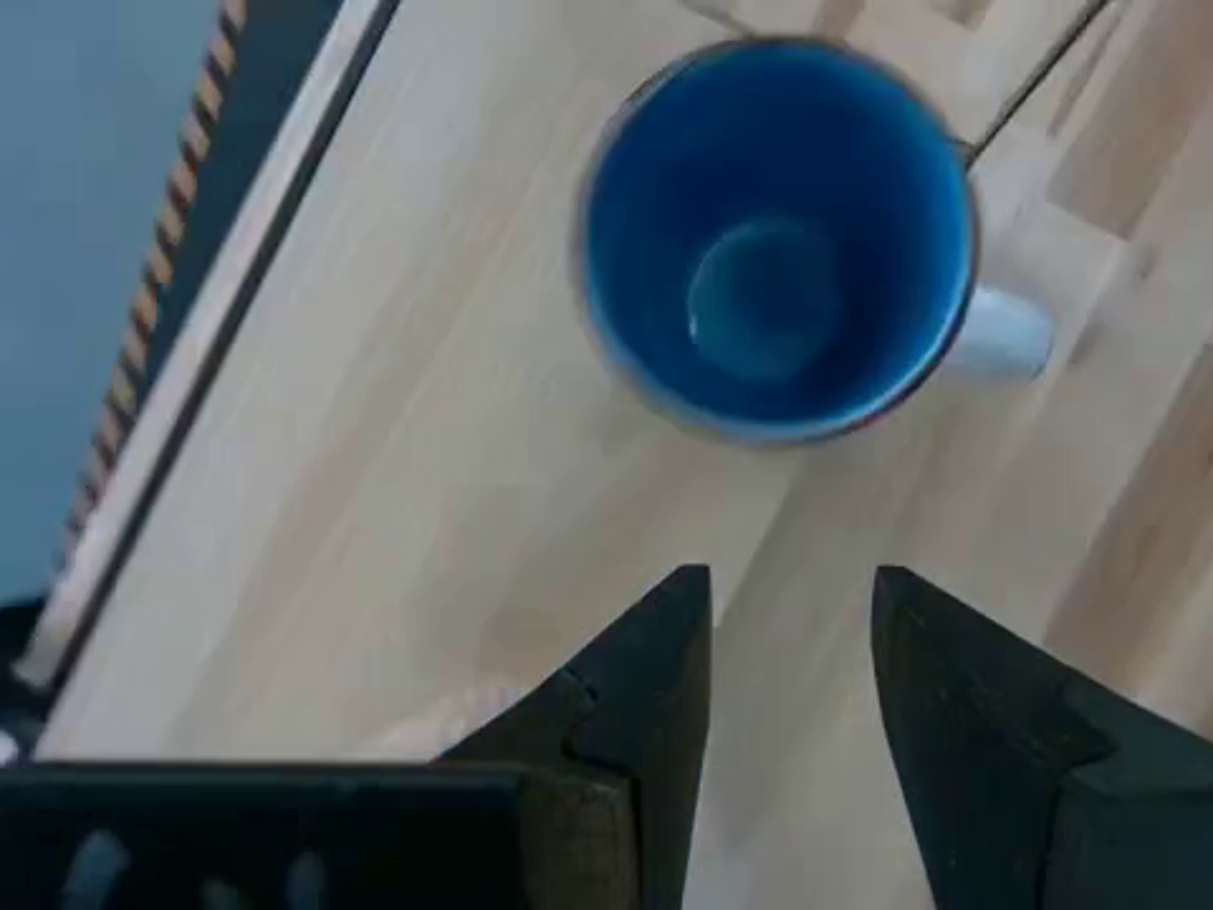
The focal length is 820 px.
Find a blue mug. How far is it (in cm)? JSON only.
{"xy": [774, 241], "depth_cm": 27.2}
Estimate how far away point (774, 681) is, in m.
0.324
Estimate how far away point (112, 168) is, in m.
1.179
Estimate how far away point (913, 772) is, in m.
0.087
